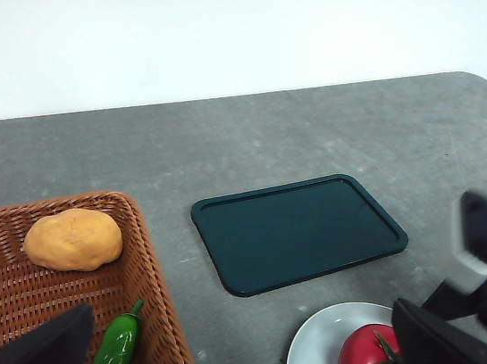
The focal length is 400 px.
Must the end effector translate rightward to align with the green pepper at (111,361)? Yes or no?
No
With respect to the gripper, is the brown wicker basket at (4,294) located on the left or on the right?
Left
Tell me how much farther the gripper must advance to line up with the brown wicker basket at (4,294).
Approx. 256 mm
If the hand keeps moving straight where it points, how far until the fingertips are level with the green pepper at (111,361)?
Approx. 176 mm
Point the gripper at the green pepper at (111,361): going by the camera picture, up or down?
Down
